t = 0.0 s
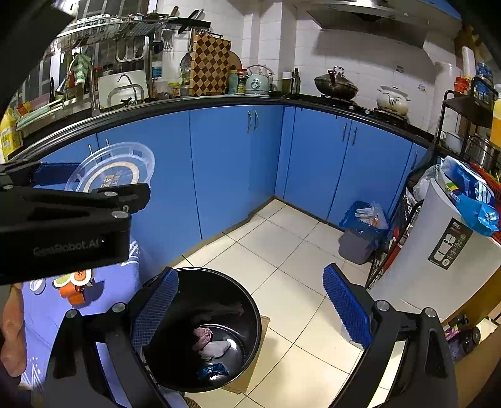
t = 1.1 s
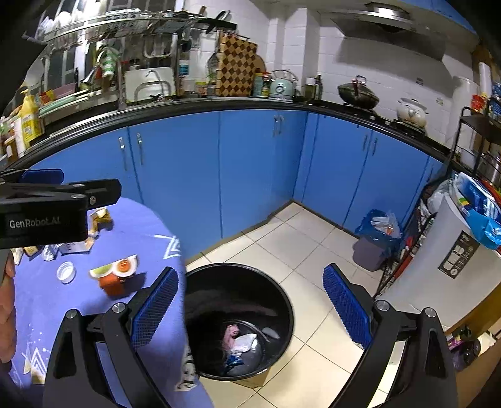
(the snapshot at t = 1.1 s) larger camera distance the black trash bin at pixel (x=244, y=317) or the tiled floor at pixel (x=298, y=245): the tiled floor
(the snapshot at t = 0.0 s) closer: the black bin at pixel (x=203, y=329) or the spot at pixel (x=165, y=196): the black bin at pixel (x=203, y=329)
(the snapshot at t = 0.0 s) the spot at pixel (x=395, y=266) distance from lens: 19.2 in
